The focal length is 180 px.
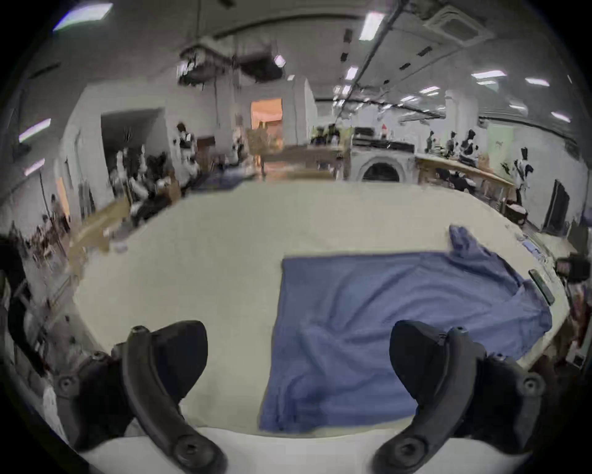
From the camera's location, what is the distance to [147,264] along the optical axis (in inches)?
14.95

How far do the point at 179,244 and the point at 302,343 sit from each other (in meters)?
0.452

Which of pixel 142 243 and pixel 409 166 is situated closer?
pixel 142 243

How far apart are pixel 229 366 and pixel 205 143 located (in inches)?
223.21

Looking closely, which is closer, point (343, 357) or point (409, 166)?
point (343, 357)

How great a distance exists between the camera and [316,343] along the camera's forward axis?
21.9cm

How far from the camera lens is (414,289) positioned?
0.279 m

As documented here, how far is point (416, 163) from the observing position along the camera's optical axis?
4.073 ft

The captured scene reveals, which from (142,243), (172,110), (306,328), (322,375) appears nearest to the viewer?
(322,375)

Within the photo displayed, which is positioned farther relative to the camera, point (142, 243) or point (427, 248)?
point (142, 243)

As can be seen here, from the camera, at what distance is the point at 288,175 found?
1.870 meters

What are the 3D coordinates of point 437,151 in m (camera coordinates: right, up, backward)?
(4.985, 3.071, -4.405)

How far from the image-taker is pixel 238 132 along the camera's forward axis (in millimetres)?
5196

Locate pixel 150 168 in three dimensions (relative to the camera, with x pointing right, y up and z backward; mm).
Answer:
(-3560, 1677, -3094)

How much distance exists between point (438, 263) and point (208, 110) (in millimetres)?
6644

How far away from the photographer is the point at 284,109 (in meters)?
4.945

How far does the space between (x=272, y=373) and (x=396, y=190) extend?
973 millimetres

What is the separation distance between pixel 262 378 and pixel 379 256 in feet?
1.075

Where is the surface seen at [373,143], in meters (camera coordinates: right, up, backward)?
(0.627, 0.765, -1.210)

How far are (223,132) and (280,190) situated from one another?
573.3cm

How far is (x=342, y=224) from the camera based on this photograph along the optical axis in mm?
523

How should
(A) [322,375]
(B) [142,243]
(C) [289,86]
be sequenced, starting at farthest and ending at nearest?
(C) [289,86]
(B) [142,243]
(A) [322,375]

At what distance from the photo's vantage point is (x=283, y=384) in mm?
172
